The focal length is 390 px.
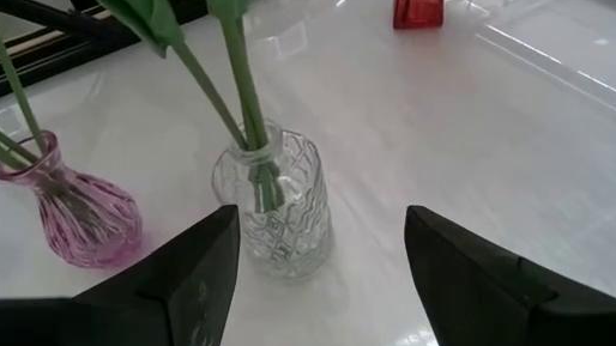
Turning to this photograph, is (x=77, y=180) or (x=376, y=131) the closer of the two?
(x=77, y=180)

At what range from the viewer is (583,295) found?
0.208 ft

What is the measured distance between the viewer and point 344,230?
0.937ft

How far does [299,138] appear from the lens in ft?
0.735

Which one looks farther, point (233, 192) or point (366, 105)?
point (366, 105)

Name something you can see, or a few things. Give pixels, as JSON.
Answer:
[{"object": "clear vase", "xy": [271, 210]}]

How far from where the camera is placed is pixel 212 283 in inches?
3.06

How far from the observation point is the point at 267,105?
0.383 meters

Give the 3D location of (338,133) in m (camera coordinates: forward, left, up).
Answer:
(0.346, -0.027, 0.035)

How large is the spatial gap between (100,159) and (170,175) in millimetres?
87

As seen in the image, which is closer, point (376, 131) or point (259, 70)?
point (376, 131)

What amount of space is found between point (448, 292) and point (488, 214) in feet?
0.707

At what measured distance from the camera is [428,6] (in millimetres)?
406

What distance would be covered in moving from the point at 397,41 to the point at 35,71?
0.447 metres

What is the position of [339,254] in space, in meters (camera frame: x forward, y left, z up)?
(0.275, -0.022, -0.057)

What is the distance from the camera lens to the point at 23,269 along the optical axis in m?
0.301

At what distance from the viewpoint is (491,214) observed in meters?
0.277

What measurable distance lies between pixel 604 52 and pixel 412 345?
0.324m
